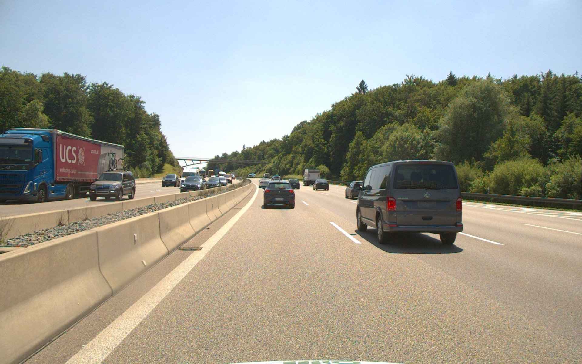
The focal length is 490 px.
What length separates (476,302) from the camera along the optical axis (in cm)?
632

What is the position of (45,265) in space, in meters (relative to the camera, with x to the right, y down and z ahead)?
(-2.43, 0.80, 4.75)

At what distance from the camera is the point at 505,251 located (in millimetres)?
10916

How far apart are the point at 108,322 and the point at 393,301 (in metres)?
3.42

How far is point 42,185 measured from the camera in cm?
2760

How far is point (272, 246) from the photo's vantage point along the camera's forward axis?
1147 cm

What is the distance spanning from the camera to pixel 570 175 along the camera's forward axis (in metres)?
42.9

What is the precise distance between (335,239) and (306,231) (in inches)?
79.5

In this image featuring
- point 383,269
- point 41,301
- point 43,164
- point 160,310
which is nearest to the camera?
point 41,301

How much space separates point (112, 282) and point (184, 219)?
6.00m

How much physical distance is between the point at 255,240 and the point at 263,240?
7.4 inches

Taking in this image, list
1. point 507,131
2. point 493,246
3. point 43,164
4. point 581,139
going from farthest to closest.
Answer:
1. point 581,139
2. point 507,131
3. point 43,164
4. point 493,246

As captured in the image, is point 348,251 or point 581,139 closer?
point 348,251

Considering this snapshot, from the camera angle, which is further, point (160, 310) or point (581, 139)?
point (581, 139)

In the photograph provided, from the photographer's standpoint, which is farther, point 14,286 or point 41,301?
point 41,301

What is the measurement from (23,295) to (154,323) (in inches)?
52.5

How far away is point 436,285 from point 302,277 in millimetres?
2056

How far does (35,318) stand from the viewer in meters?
4.39

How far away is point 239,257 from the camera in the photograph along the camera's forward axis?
9842 millimetres

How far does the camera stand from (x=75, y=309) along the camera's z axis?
5115 millimetres

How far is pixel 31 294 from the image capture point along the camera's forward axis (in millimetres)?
4489

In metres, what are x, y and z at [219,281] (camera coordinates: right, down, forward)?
(-1.15, 1.48, 7.42)

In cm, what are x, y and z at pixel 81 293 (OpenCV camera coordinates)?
(-239, 122, 545)
